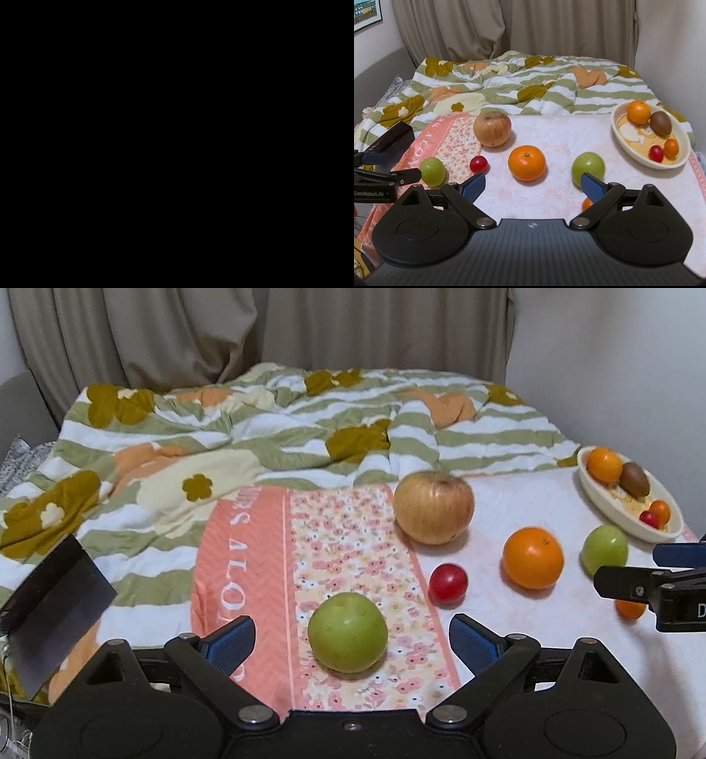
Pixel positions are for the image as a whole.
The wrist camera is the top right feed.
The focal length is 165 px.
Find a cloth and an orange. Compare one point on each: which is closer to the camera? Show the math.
Cloth: pixel (556, 132), depth ≈ 32.9 cm
Orange: pixel (527, 163), depth ≈ 23.5 cm
Comparison: 23.5 < 32.9
Closer to the camera: orange
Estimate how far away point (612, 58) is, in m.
1.248
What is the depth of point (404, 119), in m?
0.751
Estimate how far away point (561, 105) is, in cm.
65.3
